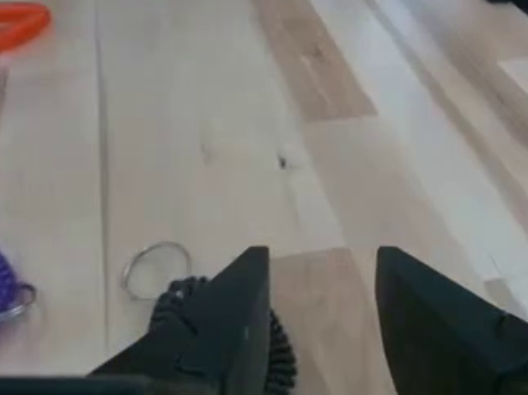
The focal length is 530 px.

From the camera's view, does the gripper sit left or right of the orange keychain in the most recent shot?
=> Right
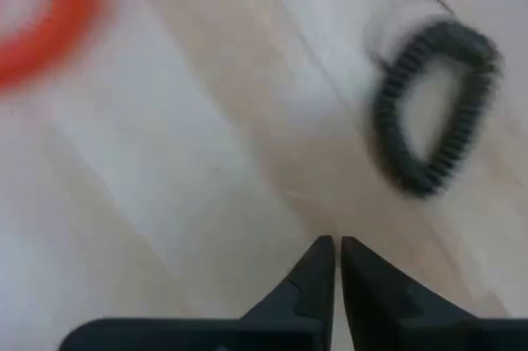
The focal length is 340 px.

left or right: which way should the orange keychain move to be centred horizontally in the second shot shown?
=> Right
